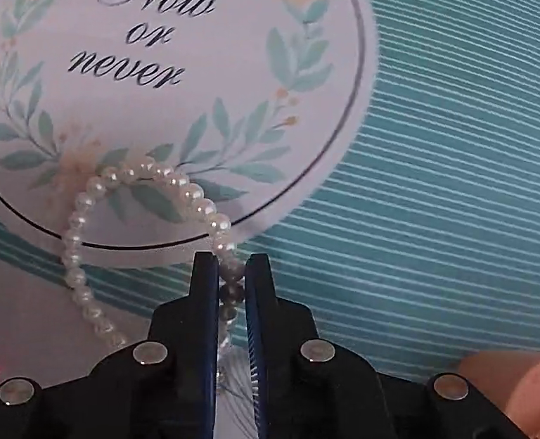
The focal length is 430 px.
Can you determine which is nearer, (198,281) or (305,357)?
(305,357)

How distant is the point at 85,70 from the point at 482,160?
173mm

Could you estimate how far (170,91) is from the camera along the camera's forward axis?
164 mm

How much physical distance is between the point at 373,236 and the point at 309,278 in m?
0.028

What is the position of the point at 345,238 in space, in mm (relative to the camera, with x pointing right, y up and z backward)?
(27, -7, -154)

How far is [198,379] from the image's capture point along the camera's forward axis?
3.11 inches

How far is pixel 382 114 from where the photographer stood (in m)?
0.163

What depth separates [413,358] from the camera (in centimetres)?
14.7

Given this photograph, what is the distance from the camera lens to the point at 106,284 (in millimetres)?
150

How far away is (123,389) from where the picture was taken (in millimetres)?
70

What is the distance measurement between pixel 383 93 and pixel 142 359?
136mm

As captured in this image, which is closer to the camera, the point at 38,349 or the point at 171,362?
the point at 171,362

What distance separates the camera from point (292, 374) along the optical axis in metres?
0.081

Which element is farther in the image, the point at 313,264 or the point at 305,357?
the point at 313,264

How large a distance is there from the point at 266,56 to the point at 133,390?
13.9 cm

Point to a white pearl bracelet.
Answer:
(138, 200)

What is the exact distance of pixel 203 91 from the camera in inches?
6.46

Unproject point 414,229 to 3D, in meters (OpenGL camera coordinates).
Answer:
(0.054, -0.005, -0.155)
